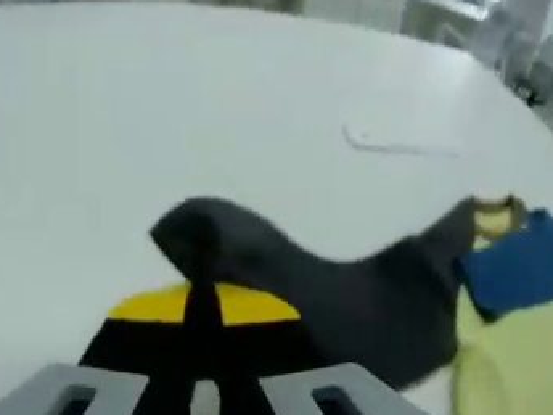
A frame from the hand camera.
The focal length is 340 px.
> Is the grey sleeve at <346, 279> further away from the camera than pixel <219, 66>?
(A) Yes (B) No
(B) No
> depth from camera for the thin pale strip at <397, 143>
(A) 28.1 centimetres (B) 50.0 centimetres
(B) 50.0 centimetres
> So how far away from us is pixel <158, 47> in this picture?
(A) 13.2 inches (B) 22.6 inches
(B) 22.6 inches
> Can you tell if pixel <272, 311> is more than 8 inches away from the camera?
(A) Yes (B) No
(B) No
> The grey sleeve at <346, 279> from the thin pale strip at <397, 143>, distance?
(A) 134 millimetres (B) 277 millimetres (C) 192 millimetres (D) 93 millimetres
(B) 277 millimetres
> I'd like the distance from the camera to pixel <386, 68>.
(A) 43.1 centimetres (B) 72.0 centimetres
(B) 72.0 centimetres
